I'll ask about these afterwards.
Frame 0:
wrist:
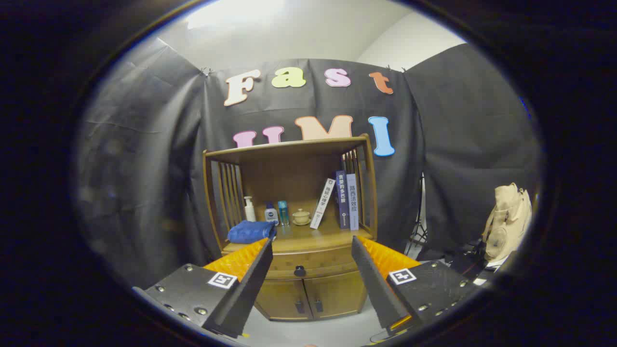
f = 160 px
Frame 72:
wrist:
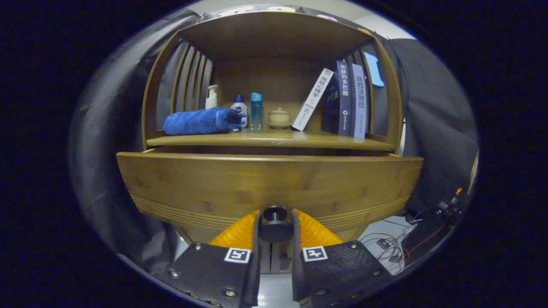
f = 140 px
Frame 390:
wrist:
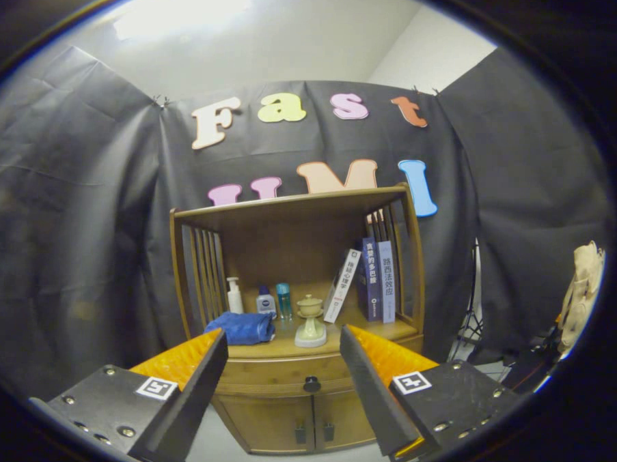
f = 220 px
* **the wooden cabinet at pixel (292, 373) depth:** 38.9cm
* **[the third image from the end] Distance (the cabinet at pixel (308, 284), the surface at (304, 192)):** 50.3cm
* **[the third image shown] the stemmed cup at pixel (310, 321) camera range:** 49.1cm
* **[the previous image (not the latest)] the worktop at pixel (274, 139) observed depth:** 20.4cm
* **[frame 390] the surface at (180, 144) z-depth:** 88.2cm
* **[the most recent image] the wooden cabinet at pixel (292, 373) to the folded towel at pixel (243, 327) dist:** 17.5cm
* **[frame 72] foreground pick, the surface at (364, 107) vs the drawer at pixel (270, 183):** the drawer at pixel (270, 183)
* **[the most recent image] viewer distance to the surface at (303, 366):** 39.3cm
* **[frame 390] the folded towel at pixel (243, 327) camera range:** 47.3cm
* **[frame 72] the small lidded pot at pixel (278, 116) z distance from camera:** 41.7cm
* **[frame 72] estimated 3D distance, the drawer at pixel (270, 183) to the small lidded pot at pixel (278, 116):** 32.4cm
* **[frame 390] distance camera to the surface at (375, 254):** 58.1cm
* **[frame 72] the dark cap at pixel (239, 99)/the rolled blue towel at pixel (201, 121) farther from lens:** the dark cap
